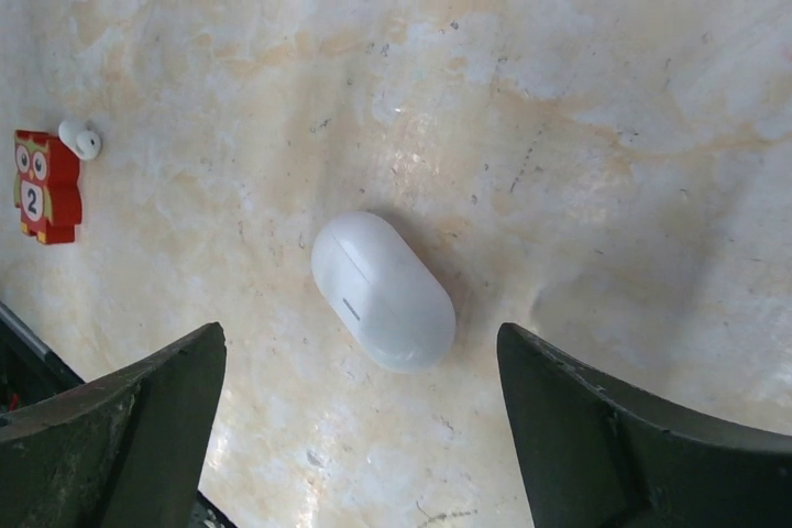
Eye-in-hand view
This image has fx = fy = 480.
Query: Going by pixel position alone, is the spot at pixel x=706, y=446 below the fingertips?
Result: Yes.
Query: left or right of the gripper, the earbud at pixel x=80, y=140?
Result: Looks like left.
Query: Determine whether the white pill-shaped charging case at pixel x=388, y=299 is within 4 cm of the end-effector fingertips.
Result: Yes.
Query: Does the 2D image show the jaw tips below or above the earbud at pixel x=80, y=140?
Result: The jaw tips appear below the earbud at pixel x=80, y=140 in the 2D image.
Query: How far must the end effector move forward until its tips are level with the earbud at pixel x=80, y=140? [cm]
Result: About 16.2 cm along the axis.
